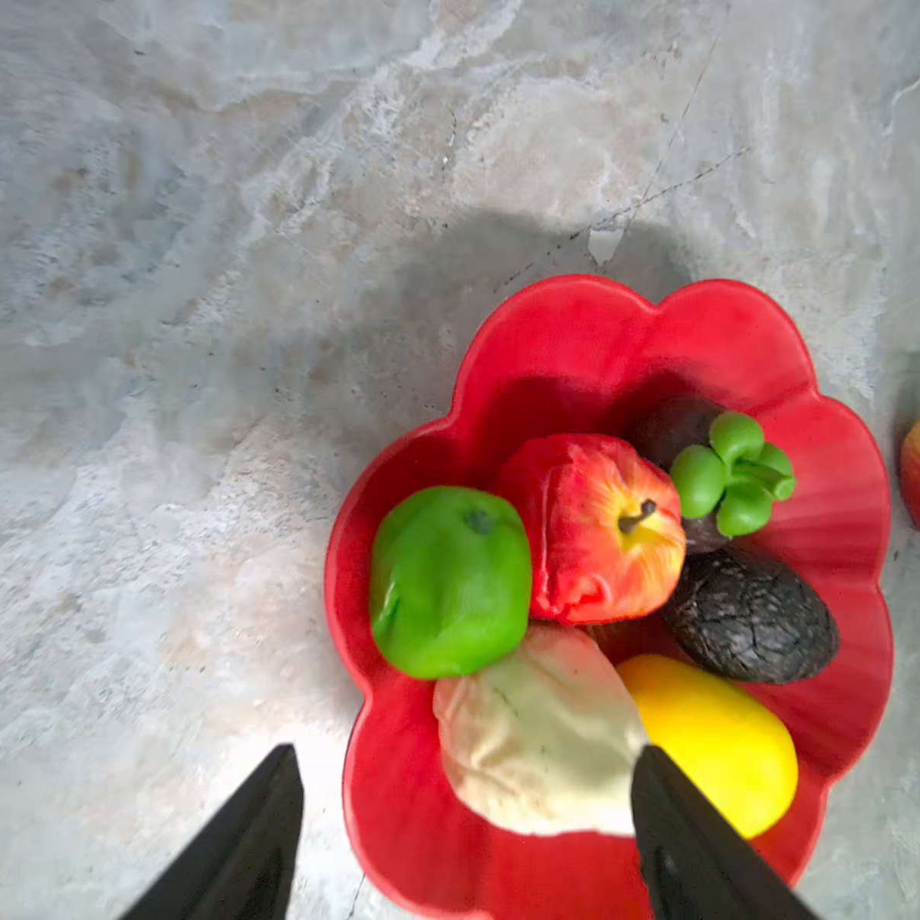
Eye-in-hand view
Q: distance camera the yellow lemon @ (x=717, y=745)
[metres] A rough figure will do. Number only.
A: 0.19
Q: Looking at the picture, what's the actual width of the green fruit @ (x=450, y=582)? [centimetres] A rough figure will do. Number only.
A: 5
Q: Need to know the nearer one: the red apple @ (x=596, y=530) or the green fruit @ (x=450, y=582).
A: green fruit
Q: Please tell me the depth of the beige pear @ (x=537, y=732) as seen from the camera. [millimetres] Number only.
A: 153
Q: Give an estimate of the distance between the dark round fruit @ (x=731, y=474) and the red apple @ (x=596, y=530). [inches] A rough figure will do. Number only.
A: 3
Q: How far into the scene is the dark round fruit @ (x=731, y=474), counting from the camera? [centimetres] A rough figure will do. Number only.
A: 19
